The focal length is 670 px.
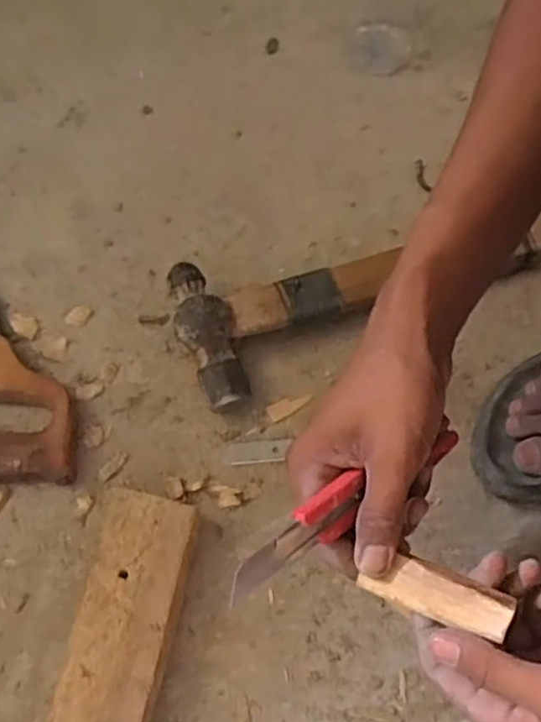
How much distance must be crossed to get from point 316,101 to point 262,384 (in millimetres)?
268

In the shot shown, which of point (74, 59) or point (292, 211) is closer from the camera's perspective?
point (292, 211)

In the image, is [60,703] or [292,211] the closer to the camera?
[60,703]

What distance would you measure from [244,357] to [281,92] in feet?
0.84

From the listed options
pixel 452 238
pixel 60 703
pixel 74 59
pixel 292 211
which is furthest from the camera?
pixel 74 59

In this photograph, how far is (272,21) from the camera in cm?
68.1

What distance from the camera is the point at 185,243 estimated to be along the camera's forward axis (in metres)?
0.58

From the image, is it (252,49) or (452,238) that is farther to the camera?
(252,49)

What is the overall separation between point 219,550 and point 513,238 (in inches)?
10.71

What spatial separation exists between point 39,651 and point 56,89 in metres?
0.47

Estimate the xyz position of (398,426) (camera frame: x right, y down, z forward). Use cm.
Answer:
(6.1, 3.4, 31.4)

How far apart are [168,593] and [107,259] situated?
281mm

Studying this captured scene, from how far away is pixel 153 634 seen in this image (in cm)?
40.2

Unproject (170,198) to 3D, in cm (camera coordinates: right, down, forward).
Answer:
(-8.0, -12.4, 60.2)

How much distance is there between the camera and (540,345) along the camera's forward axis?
53.8cm

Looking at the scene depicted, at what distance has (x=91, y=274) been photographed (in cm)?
56.5

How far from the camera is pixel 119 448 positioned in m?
0.50

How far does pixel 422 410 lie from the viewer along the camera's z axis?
0.32 meters

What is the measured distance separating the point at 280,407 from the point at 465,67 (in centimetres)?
37.0

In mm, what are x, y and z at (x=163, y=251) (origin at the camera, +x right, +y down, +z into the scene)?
(-84, -80, 580)

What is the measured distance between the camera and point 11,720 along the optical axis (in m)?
0.41

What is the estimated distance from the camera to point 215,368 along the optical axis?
492mm

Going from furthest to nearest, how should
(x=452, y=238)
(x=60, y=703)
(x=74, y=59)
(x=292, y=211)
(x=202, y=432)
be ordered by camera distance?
(x=74, y=59) → (x=292, y=211) → (x=202, y=432) → (x=60, y=703) → (x=452, y=238)
